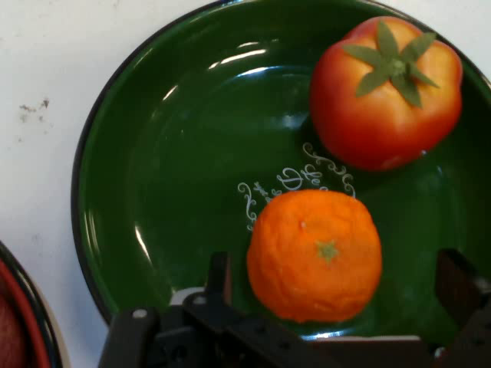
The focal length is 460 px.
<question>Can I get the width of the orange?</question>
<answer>Roughly 6.0 cm.</answer>
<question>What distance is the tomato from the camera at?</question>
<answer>About 20.9 cm.</answer>
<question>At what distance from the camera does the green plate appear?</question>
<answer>Maybe 26.3 cm.</answer>
